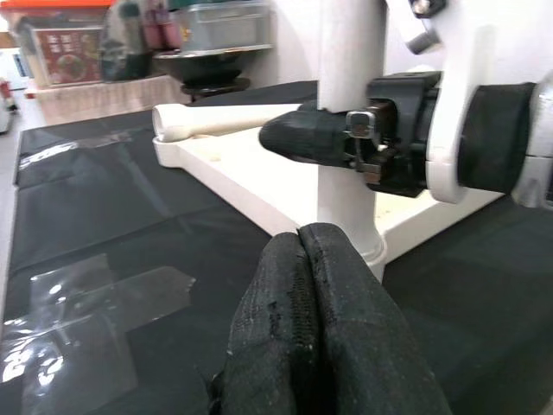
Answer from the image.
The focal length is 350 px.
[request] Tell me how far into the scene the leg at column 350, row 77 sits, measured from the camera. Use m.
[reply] 0.165
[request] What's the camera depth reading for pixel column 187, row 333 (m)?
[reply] 0.219
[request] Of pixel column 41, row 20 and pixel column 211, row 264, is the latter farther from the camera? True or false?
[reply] False
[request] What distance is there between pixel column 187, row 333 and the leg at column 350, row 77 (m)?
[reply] 0.176
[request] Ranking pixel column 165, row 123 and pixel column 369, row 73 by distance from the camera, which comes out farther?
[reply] pixel column 165, row 123
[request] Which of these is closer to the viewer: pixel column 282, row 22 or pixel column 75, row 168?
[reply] pixel column 75, row 168
